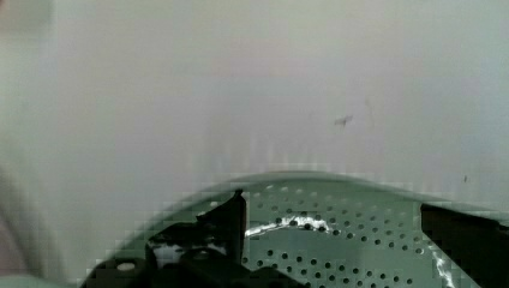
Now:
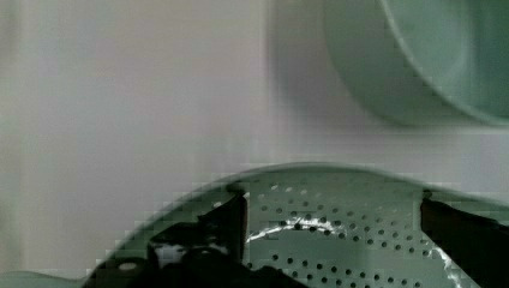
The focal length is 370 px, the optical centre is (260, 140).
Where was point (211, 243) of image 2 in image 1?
on the gripper
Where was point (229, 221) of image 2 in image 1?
on the gripper
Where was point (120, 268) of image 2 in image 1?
on the gripper
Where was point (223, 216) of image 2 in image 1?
on the gripper
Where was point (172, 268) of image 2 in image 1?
on the gripper
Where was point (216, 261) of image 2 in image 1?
on the gripper
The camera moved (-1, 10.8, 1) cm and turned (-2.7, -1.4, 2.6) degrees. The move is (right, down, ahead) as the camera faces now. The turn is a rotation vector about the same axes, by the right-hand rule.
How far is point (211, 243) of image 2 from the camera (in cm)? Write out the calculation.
Match in image 1: it moves with the camera, so can't triangulate
Depth by eye ~ 11.2 cm
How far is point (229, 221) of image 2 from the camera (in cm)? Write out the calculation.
Match in image 1: it moves with the camera, so can't triangulate
Depth by eye ~ 12.9 cm
